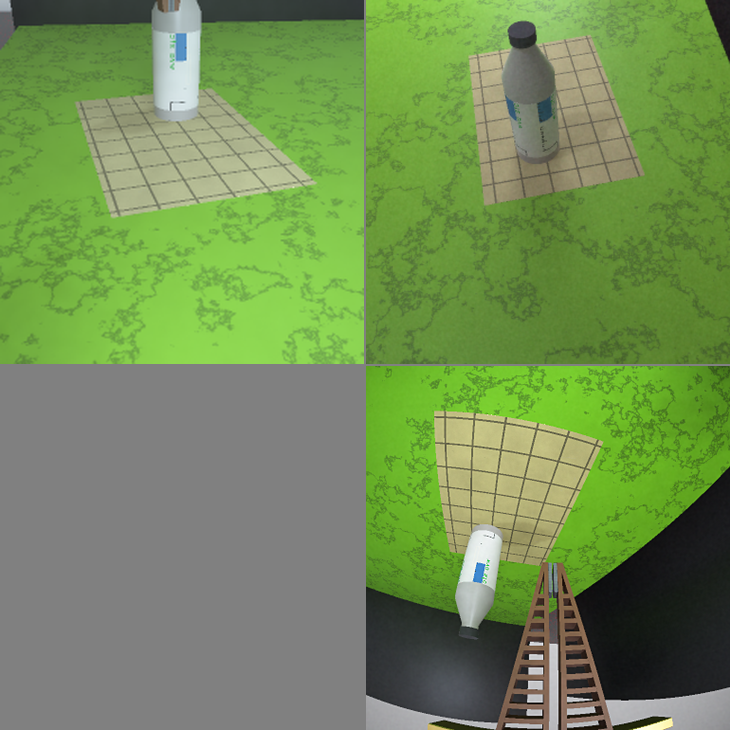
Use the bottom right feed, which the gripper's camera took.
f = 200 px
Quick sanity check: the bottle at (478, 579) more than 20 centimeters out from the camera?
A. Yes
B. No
A. Yes
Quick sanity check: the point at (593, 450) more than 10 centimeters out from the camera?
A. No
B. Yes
B. Yes
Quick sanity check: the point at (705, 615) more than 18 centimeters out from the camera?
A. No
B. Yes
B. Yes
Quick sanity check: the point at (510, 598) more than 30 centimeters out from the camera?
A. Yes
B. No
A. Yes
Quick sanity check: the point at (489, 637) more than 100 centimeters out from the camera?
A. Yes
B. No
B. No
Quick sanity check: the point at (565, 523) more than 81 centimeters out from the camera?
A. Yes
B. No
B. No
